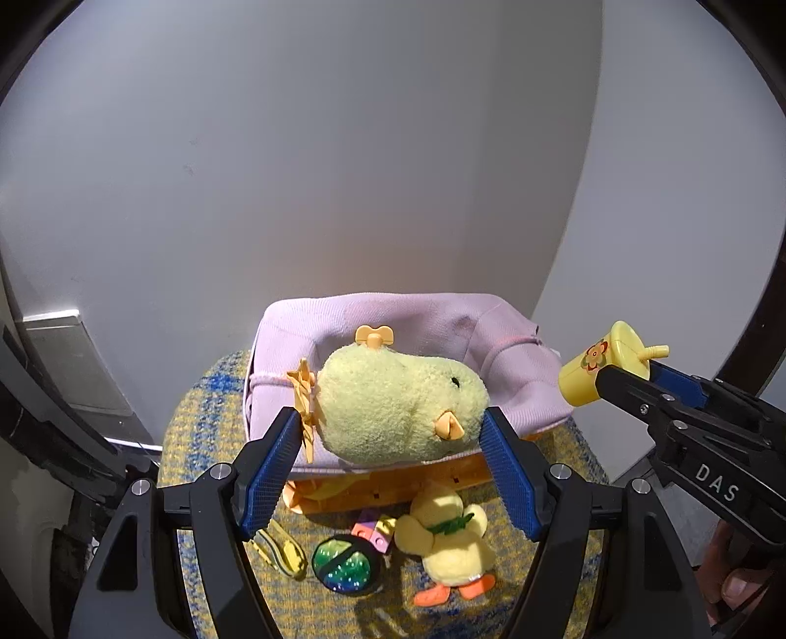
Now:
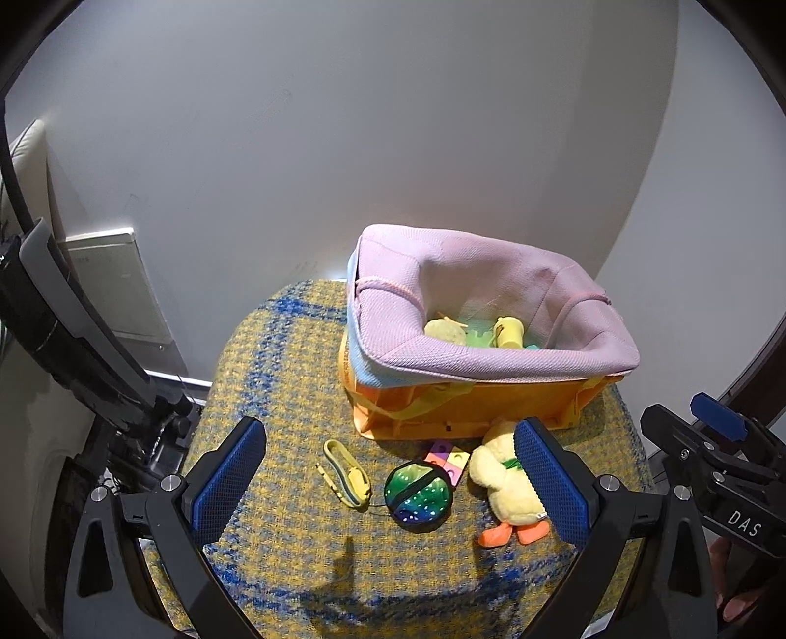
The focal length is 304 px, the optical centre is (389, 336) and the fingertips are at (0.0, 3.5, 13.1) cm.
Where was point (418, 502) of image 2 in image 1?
[339, 576]
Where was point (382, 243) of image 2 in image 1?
[279, 325]
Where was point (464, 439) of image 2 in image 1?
[394, 505]
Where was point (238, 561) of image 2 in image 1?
[201, 625]
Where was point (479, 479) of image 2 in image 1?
[405, 547]
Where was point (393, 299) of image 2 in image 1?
[282, 393]
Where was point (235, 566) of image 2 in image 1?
[199, 630]
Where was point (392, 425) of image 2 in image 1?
[315, 502]
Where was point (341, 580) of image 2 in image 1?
out of view
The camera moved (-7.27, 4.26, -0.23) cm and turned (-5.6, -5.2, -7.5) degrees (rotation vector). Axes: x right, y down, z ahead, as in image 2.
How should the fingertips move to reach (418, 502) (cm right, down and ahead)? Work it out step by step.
In image 1: (339, 576)
Lens distortion: too large to triangulate
Depth by eye ≈ 21.9 cm
Right of the camera ≈ 2.3 cm
Down from the camera ≈ 13.5 cm
From the fingertips = (right, down, depth) - fingertips = (2.3, 13.5, 21.9) - (0.0, 3.5, 13.1) = (2.3, 10.0, 8.8) cm
Between the fingers? no
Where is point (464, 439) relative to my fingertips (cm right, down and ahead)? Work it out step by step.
In image 1: (394, 505)
Lens distortion: too large to triangulate
Depth by eye ≈ 31.0 cm
Right of the camera ≈ 8.2 cm
Down from the camera ≈ 11.2 cm
From the fingertips = (right, down, depth) - fingertips = (8.2, 11.2, 31.0) - (0.0, 3.5, 13.1) = (8.2, 7.7, 17.9) cm
Between the fingers? no
